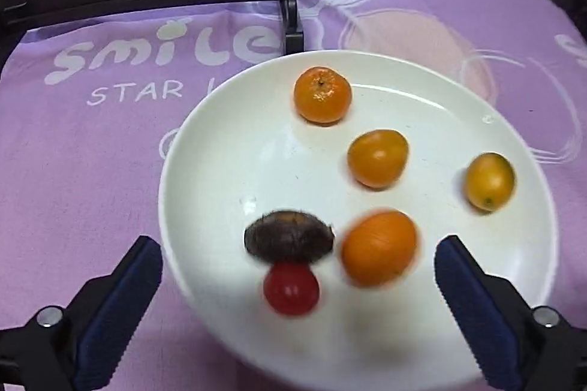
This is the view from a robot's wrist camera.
(1) Would someone be mistaken to describe the white plate near (x=244, y=157) as bigger than the red cherry tomato near (x=291, y=287)? Return JSON.
Solution: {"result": "no"}
(2) If someone assumed the dark brown rough fruit near (x=284, y=235) was exactly as large as the white plate near (x=244, y=157), would they underestimate or overestimate the size of the dark brown rough fruit near (x=284, y=235)? Return JSON.
Solution: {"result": "overestimate"}
